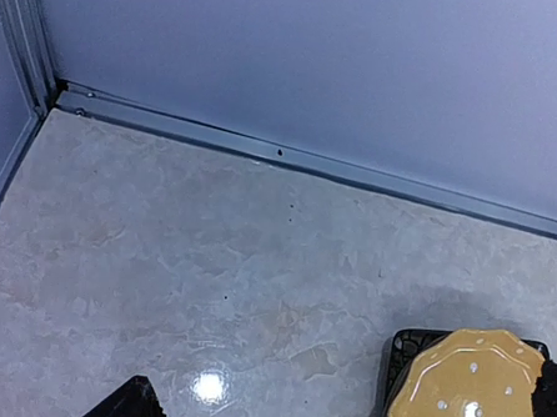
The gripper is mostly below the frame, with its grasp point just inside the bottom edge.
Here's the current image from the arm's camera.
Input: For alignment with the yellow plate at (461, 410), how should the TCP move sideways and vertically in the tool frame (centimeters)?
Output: Right by 10.8cm, down by 24.6cm
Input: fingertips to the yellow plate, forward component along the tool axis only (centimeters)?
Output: About 16.0cm
